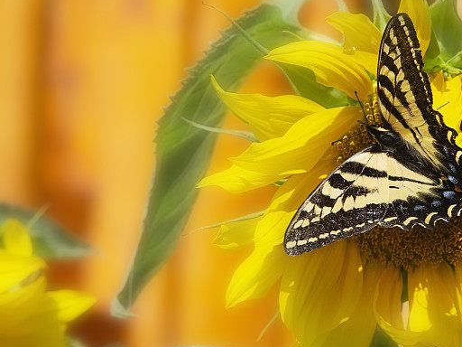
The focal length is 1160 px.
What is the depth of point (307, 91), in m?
0.35
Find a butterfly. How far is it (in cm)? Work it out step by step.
Position in the image: (393, 159)
Edges: (301, 253), (415, 31)
Apparent size = √((415 − 301)² + (253 − 31)²) = 250 px
Actual size ≈ 7.3 cm
Depth = focal length × actual size ÷ apparent size = 1160 × 7.3 ÷ 250 = 33.9 cm
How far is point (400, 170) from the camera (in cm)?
34.9
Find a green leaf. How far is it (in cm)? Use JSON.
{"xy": [200, 143], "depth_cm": 37.0}
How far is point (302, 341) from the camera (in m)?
0.34
